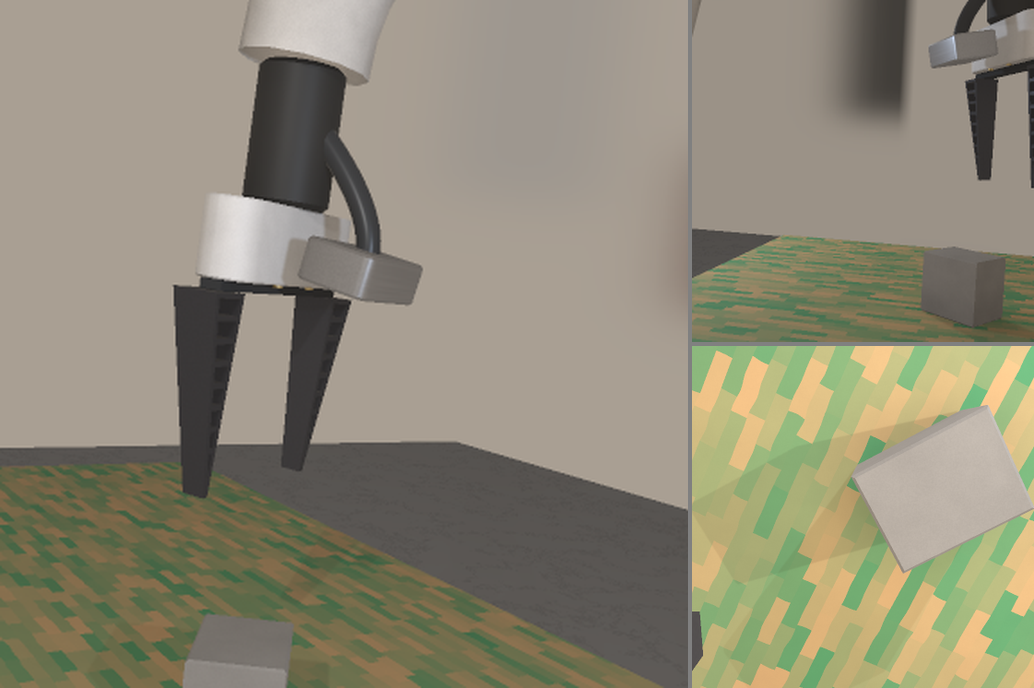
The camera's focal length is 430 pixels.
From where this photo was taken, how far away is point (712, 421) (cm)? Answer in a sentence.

The scene depth at point (712, 421) is 25.0 centimetres.

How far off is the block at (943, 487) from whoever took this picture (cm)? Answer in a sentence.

Relative to the camera, the block at (943, 487) sits at a depth of 18.9 centimetres.

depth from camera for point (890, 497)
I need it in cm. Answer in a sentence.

From the viewpoint of this photo, point (890, 497) is 19.1 centimetres away.

